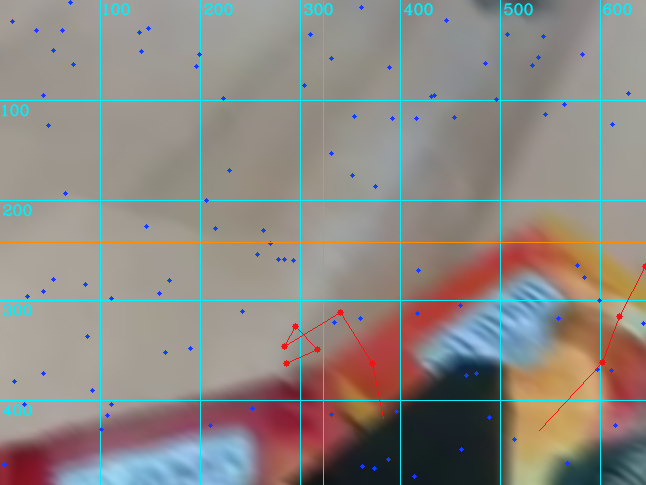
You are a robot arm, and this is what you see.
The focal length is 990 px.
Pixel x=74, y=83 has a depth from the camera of 26.9 centimeters.
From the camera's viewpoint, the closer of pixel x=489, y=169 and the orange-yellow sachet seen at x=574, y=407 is the orange-yellow sachet seen at x=574, y=407.
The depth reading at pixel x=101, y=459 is 18.4 centimeters.
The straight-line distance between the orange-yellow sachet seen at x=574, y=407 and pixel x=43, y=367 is 10.1 centimeters.
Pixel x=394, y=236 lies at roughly 22.2 centimeters from the camera.
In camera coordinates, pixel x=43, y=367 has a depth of 20.6 centimeters.
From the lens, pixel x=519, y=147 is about 23.9 centimeters away.
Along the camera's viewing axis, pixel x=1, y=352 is 20.9 centimeters out.
